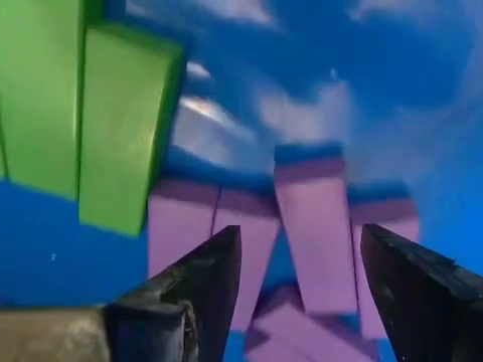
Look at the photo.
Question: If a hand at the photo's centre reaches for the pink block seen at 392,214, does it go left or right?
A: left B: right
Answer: B

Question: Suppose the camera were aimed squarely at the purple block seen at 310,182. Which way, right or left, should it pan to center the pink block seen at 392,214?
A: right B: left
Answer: A

